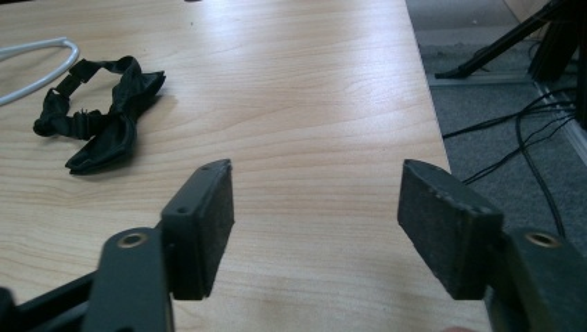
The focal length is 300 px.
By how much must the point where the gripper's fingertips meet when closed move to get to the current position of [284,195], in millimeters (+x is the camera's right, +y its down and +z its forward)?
(-13, 7, 41)

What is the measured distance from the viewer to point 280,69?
0.236 m

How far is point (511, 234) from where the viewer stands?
0.218 feet

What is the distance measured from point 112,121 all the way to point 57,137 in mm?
58

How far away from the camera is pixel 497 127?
103.8cm

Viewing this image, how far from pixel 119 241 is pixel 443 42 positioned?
171.1 centimetres

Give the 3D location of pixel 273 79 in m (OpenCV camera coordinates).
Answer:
(-0.014, -0.066, 0.228)

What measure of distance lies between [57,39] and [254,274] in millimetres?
381

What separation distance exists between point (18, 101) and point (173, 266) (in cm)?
30.9

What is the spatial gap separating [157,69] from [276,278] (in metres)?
0.228

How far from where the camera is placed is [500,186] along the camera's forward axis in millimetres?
893

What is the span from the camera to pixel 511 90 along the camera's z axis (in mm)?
1150

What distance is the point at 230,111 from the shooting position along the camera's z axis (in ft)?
0.686

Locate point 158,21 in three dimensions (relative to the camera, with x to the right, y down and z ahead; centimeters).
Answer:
(-15.9, -17.3, 35.6)

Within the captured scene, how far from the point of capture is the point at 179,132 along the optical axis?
202 millimetres

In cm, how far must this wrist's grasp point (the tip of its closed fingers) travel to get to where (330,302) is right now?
4.5

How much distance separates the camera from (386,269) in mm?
121

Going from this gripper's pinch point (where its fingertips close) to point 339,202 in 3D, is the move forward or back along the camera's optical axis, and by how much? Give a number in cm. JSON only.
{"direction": "forward", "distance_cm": 3.3}

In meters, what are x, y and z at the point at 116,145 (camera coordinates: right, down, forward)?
(-0.108, -0.013, 0.185)

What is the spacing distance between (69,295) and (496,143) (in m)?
1.192

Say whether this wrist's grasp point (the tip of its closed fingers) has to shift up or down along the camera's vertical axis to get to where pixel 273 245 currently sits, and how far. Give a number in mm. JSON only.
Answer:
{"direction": "down", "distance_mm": 28}

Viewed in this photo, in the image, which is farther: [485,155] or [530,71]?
[530,71]

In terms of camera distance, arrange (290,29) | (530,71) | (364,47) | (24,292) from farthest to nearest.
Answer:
(530,71), (290,29), (364,47), (24,292)

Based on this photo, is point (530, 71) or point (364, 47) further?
point (530, 71)

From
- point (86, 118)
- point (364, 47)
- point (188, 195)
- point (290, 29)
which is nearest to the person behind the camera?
point (188, 195)

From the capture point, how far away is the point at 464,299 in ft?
0.241

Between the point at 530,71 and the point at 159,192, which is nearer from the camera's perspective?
the point at 159,192
